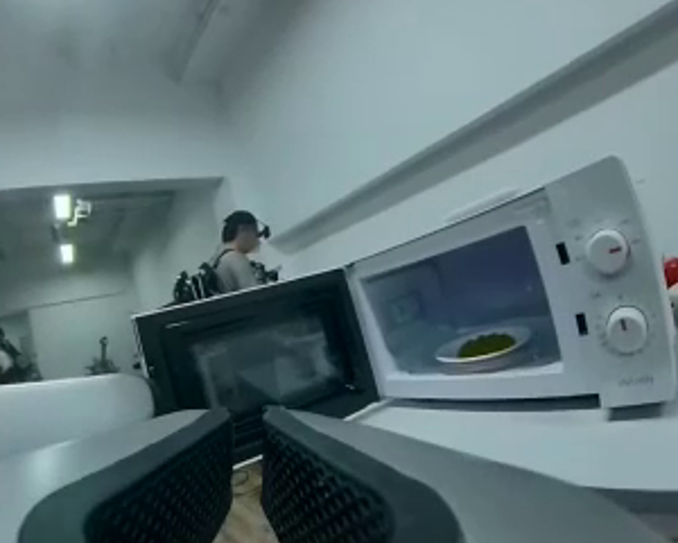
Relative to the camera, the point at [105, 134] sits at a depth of 2.00 m.
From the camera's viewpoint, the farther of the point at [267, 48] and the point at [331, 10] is the point at [267, 48].
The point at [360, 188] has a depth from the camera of 2.02 m.
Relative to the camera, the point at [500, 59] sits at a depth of 1.32 m.
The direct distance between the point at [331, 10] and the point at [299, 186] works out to 1.18 m.
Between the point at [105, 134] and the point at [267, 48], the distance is 1.41 m.
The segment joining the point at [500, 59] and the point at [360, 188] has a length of 1.00 m.
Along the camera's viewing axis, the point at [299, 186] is 2.35 m out.
